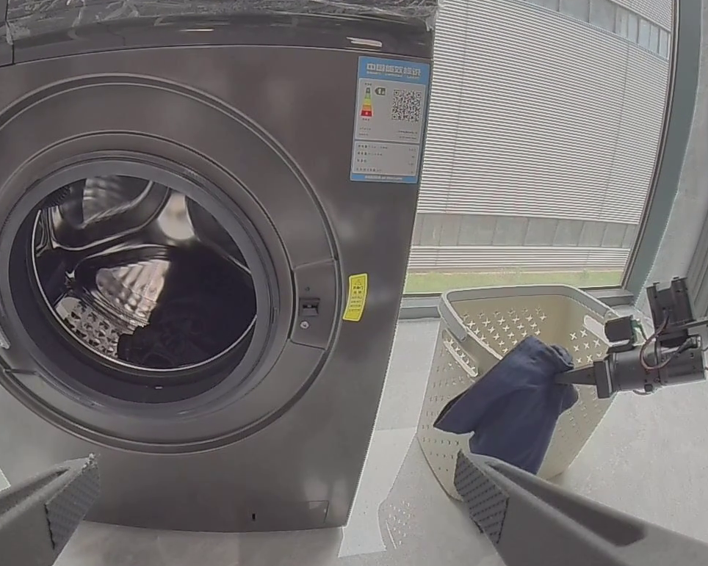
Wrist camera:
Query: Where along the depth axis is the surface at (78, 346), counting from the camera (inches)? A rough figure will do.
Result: 17
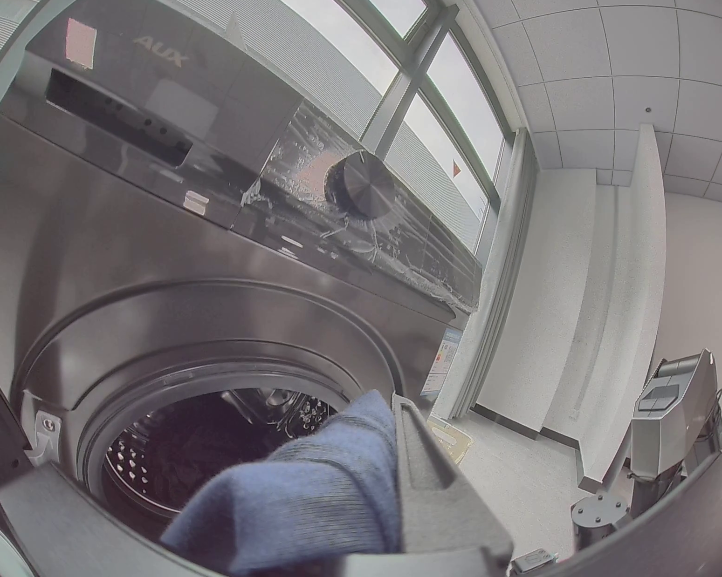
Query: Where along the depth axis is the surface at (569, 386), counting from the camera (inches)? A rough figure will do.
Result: 69
